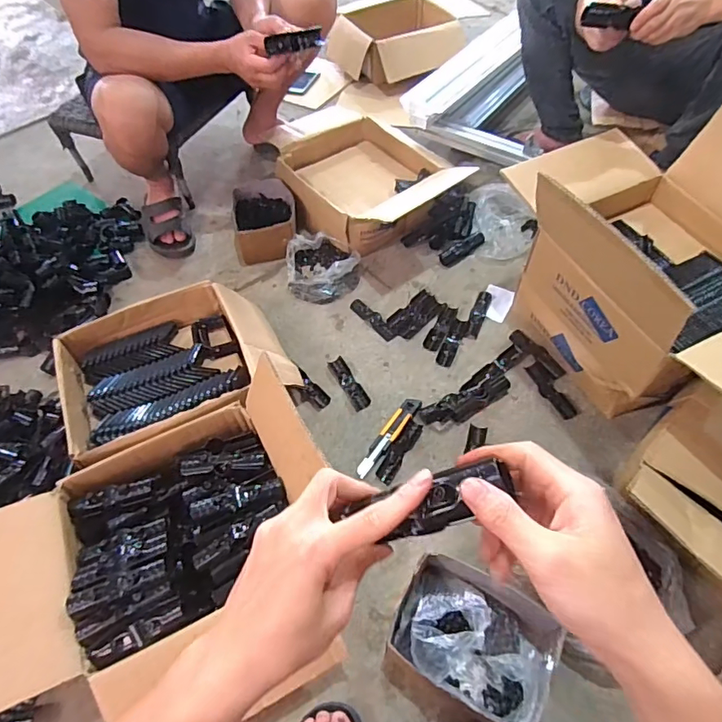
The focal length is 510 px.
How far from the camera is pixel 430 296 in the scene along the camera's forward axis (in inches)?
44.94

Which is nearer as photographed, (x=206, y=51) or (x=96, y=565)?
(x=96, y=565)

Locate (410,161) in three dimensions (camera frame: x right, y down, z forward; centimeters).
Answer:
(12.8, -52.1, 131.6)

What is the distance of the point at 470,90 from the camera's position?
4.283 feet

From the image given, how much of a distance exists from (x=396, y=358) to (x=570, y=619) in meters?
0.783

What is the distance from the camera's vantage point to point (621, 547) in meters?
0.303

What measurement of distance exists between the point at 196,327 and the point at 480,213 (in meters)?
0.721

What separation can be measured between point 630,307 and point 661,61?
0.703 meters

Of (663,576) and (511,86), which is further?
(511,86)

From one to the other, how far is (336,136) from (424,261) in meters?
0.432

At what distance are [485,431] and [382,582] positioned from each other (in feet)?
1.069

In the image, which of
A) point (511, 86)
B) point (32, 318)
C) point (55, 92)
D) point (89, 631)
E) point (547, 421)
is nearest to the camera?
point (89, 631)

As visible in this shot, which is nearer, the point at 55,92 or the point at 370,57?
the point at 370,57

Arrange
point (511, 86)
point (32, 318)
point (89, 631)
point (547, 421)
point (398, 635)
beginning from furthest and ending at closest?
point (511, 86) → point (32, 318) → point (547, 421) → point (398, 635) → point (89, 631)

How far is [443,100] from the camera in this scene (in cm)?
126.6

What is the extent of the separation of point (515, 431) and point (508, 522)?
2.146 feet

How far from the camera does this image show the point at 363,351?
1068 mm

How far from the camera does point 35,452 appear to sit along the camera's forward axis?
34.77 inches

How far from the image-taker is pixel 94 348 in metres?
0.977

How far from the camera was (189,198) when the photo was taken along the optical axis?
1356 millimetres

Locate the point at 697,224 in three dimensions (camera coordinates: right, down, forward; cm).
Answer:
(58.6, -24.0, 90.6)

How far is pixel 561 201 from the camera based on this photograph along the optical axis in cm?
76.6

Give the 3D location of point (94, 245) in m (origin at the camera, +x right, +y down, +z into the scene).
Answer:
(-0.662, -0.289, 1.225)
